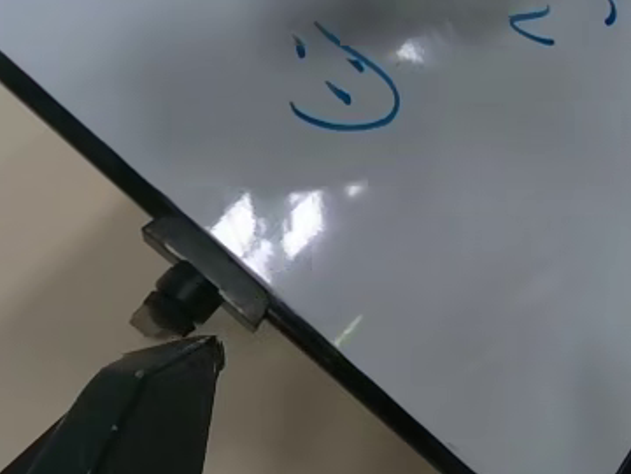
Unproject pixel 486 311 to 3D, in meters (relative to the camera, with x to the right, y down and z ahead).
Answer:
(0.041, 0.018, 0.161)

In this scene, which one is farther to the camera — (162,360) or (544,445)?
(544,445)

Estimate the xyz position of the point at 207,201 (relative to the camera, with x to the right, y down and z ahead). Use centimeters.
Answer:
(-2.3, -0.8, 15.8)

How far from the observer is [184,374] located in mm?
88

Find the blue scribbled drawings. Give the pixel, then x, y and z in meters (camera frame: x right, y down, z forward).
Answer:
(347,88), at (0.008, -0.036, 0.173)

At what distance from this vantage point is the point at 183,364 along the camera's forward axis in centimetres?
8.9

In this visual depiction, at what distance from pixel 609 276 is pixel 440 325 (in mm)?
48

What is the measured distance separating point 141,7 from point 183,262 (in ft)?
0.203

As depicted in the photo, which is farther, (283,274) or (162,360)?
(283,274)

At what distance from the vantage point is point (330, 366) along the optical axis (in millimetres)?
152

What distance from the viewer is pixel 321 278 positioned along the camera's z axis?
15.7 cm

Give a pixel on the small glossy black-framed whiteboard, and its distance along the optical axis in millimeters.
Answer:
(570,209), 173 millimeters

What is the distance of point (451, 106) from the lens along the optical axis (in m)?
0.177

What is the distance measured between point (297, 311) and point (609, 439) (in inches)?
3.17

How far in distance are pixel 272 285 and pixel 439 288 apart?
0.039 meters

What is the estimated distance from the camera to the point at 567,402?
157 millimetres

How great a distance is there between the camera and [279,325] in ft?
0.503

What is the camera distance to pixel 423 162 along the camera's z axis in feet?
0.560
